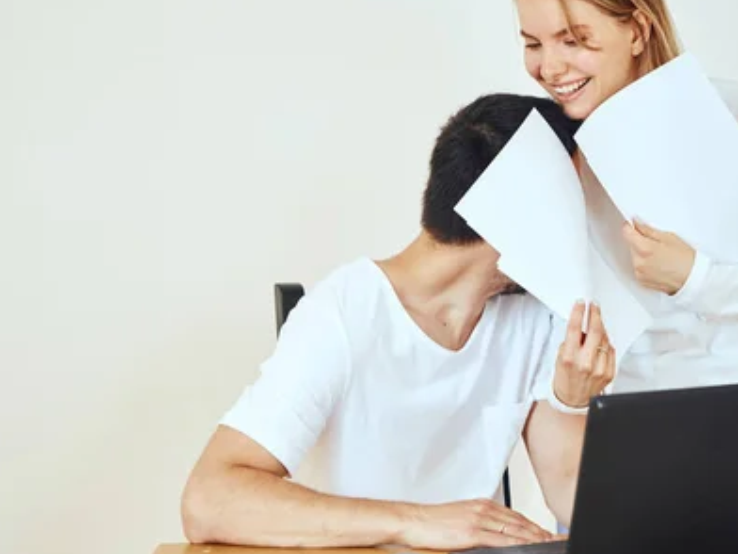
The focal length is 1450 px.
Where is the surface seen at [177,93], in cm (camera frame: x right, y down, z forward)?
(-41, -39, 310)

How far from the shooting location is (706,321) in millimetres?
2043

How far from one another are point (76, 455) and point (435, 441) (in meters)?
1.27

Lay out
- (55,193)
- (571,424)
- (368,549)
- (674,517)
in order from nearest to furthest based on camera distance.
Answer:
(674,517) → (368,549) → (571,424) → (55,193)

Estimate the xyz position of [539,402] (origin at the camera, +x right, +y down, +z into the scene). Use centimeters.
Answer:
(25, 18, 211)

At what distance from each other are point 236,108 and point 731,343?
1.42 meters

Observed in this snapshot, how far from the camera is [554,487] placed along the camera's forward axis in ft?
6.83

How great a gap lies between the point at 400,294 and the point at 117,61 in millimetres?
1273

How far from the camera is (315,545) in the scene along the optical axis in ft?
5.66

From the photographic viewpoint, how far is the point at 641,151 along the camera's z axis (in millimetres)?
1958

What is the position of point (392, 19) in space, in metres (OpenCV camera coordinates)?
(0.05, -0.57, 3.20)

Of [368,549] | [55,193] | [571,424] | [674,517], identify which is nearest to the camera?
[674,517]

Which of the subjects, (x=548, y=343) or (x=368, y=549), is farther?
(x=548, y=343)

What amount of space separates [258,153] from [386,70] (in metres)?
0.34

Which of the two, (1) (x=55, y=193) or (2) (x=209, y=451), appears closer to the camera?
(2) (x=209, y=451)

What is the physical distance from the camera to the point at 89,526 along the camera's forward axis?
3.13m

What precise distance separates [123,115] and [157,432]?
2.26 ft

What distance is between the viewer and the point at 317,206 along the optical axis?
3.18m

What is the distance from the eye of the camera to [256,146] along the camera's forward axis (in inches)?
124

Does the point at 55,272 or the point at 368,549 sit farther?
the point at 55,272

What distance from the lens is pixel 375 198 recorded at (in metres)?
3.21

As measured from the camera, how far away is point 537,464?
210 cm

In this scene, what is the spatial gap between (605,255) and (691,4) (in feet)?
4.81
